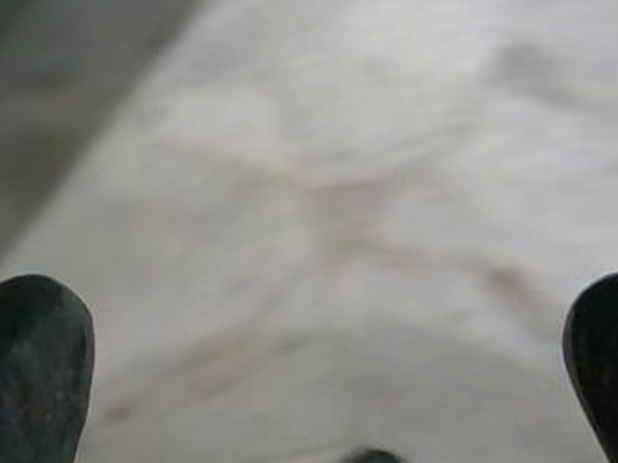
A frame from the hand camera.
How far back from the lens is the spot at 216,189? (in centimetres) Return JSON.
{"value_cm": 67.7}
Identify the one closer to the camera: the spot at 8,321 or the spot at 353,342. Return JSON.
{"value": "spot at 8,321"}
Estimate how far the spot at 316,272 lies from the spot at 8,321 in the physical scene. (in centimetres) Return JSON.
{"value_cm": 56.6}
